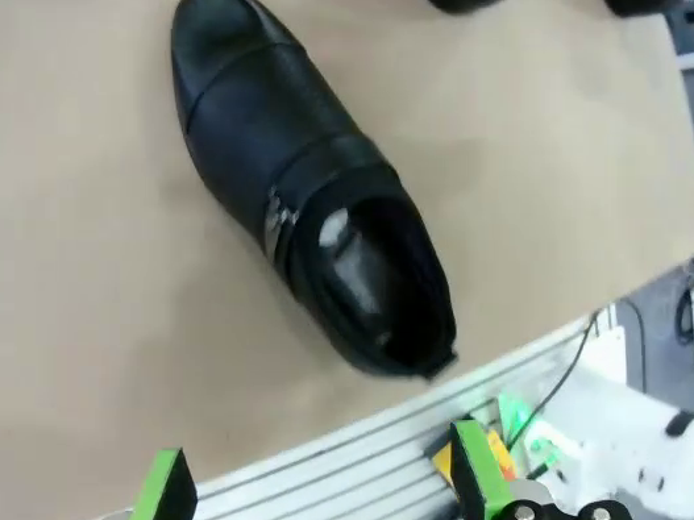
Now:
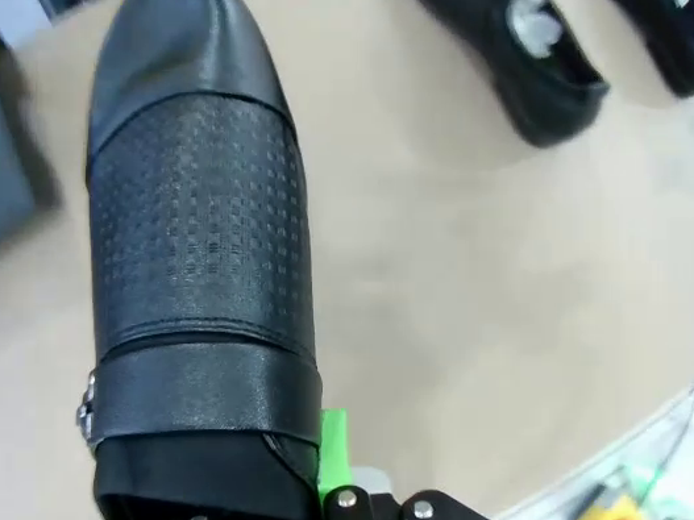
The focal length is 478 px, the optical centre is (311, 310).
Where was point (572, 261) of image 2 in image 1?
[462, 140]
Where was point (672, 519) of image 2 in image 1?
[547, 467]
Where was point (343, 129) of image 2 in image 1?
out of view
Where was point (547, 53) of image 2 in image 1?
out of view
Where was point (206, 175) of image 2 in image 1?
moved
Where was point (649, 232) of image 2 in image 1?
[559, 134]
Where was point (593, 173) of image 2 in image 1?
[503, 53]
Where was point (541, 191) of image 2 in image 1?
[438, 55]
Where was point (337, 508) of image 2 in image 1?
on the gripper
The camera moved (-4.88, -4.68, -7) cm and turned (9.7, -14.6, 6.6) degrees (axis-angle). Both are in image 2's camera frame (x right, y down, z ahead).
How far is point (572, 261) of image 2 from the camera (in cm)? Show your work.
Same point in image 1: (462, 140)
Lens distortion: too large to triangulate
Estimated depth ≈ 38.6 cm
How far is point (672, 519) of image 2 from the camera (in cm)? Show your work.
Same point in image 1: (547, 467)
Lens distortion: too large to triangulate
Estimated depth ≈ 48.2 cm
